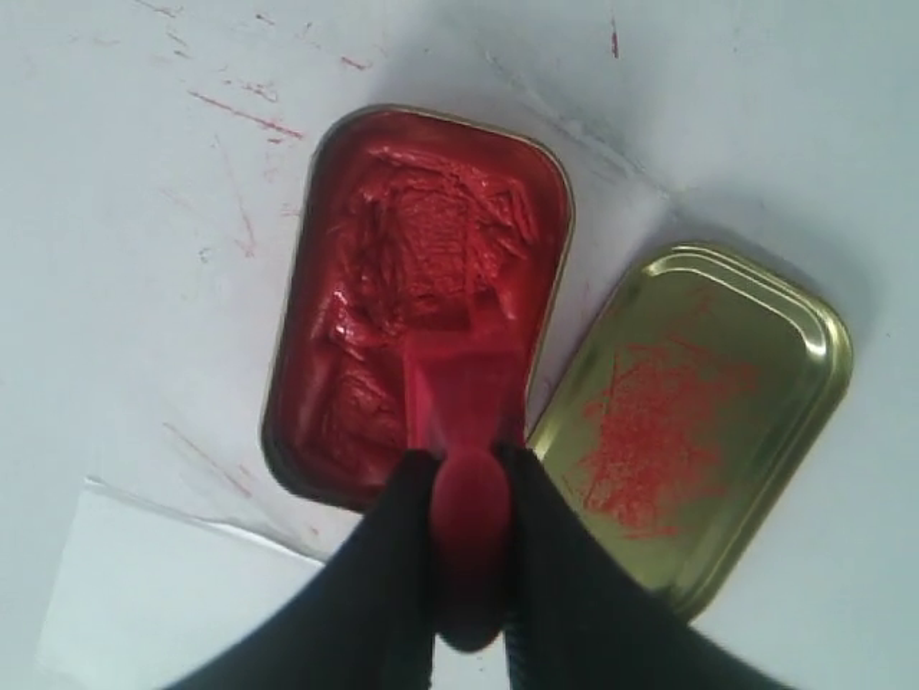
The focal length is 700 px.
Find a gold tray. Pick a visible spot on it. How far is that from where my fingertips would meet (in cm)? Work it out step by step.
Where the fingertips would meet: pixel (468, 501), depth ≈ 12.0 cm
Gold tray: pixel (694, 398), depth ≈ 24.6 cm
Forward = object depth − fingertip depth = 24.6 − 12.0 = 12.6 cm
Right of the fingertips ≈ 8.0 cm
Down from the fingertips ≈ -0.2 cm
Straight-line distance = √(forward² + right² + down²) = √(12.6² + 8.0² + (-0.2)²) = 14.9 cm
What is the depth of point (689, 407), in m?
0.247
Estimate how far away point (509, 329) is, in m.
0.229
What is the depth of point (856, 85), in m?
0.230
